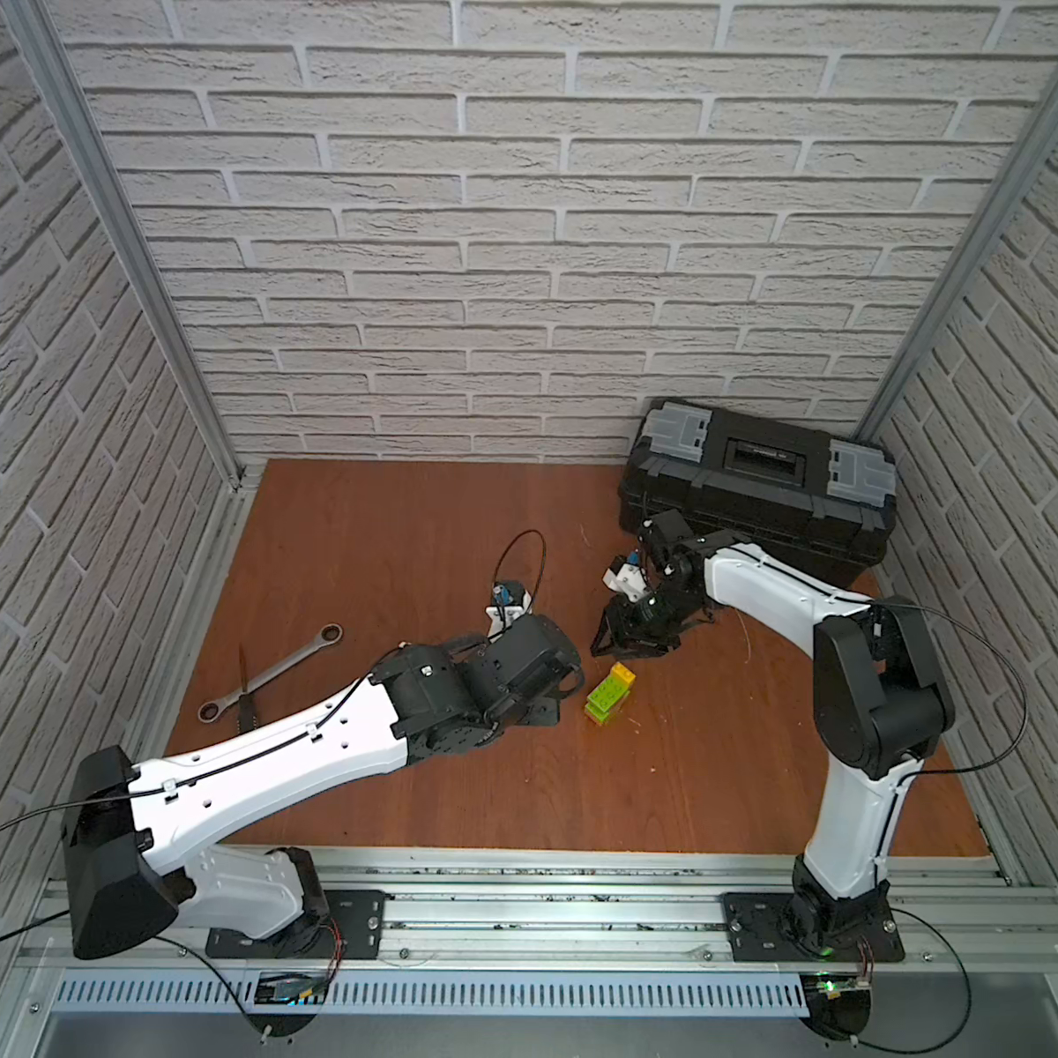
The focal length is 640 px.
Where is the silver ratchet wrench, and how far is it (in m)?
(222, 703), 0.929 m
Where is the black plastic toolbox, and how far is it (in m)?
(694, 473), 0.998 m
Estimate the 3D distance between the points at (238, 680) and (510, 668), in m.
0.59
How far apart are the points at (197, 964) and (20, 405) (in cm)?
66.0
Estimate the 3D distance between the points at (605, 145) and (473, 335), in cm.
33.7
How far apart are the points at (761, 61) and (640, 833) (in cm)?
95.5
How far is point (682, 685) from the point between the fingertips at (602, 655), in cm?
14.1
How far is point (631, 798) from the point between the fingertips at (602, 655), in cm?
19.4
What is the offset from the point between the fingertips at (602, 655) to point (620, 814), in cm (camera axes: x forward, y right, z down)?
-8.0, 1.1, 19.5
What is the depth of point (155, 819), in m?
0.41
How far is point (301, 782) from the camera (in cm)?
44.9
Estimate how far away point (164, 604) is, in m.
1.03
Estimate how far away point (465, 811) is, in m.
0.85
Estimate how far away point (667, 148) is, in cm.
82.5
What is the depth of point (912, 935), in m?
0.76
